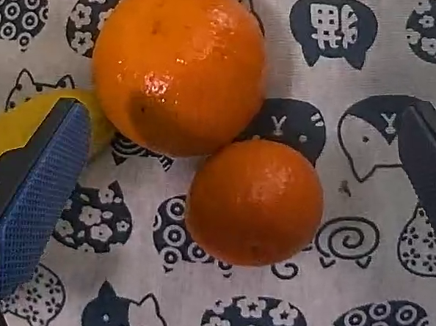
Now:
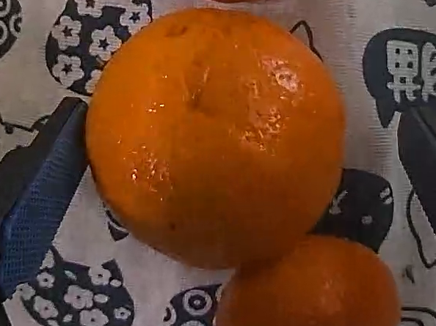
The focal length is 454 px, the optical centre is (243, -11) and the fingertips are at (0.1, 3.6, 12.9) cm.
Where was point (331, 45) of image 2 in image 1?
[265, 8]
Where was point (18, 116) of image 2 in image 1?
[46, 77]
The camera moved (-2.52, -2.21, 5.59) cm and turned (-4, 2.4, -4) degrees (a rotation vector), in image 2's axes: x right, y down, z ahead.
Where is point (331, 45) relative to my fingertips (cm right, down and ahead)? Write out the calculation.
Same point in image 1: (265, 8)
Lens distortion: small
Corrected for the turn = (265, 8) rotated by (4, -2.4, 4) degrees = (246, -23)
Disparity in x = 246 − 331 = -85 px
Pixels from centre = 246 − 243 = 3 px
Depth = (focal length × move right − pixels from centre × move ahead) / disparity = (454 × (-2.52) − 3 × 5.59) / (-85) = (-1144.08 − 16.77) / (-85) = -1160.85 / (-85) = 13.7 cm
Right of the camera = (x − centre x) × depth / focal length = (331 − 243) × 13.7 / 454 = 2.7 cm
Down from the camera = (y − centre y) × depth / focal length = (45 − (-11)) × 13.7 / 454 = 1.7 cm
From the fingertips = (right, down, depth) − fingertips = (2.7, 1.7, 13.7) − (0.1, 3.6, 12.9) = (2.6, -1.9, 0.8) cm
Is that point where the fingertips would close? maybe
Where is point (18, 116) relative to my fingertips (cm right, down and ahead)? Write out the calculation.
Same point in image 1: (46, 77)
Lens distortion: noticeable, but triangulation still works here
Corrected for the turn = (46, 77) rotated by (4, -2.4, 4) degrees = (20, 31)
Disparity in y = 31 − 116 = -85 px
Pixels from centre = 31 − (-11) = 42 px
Depth = (focal length × move down − pixels from centre × move ahead) / disparity = (454 × (-2.21) − 42 × 5.59) / (-85) = (-1003.34 − 234.78) / (-85) = -1238.12 / (-85) = 14.6 cm
Right of the camera ≈ -8.2 cm
Down from the camera ≈ 4.6 cm
From the fingertips = (right, down, depth) − fingertips = (-8.2, 4.6, 14.6) − (0.1, 3.6, 12.9) = (-8.3, 1.0, 1.7) cm
Is that point where the fingertips would close? no
